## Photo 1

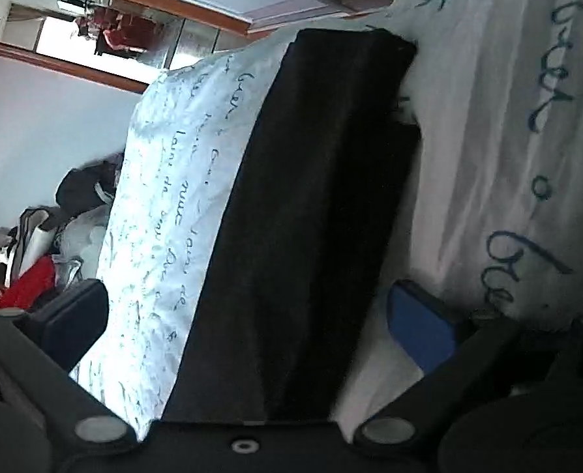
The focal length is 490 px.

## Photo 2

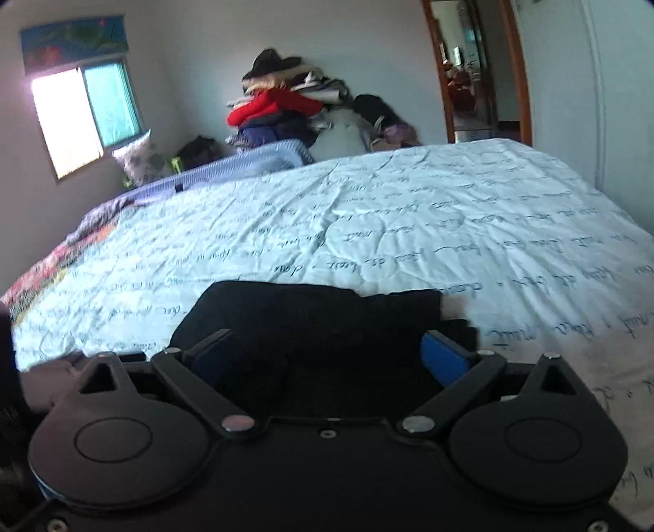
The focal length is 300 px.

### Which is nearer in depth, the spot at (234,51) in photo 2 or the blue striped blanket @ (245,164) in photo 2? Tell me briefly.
The blue striped blanket @ (245,164) in photo 2 is nearer.

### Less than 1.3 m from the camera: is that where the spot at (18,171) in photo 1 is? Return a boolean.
false

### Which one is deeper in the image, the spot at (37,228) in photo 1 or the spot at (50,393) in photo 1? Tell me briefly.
The spot at (37,228) in photo 1 is further.

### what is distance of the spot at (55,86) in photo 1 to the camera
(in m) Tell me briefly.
About 2.38 m.

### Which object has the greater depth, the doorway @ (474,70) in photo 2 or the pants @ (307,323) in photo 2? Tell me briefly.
The more distant is the doorway.

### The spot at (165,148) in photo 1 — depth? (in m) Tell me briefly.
Maybe 0.43 m.

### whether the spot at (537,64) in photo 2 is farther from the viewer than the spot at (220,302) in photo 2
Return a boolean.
true

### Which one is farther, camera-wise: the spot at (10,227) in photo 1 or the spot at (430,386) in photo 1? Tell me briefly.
I think the spot at (10,227) in photo 1.

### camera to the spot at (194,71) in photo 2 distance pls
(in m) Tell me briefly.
About 2.44 m from the camera.

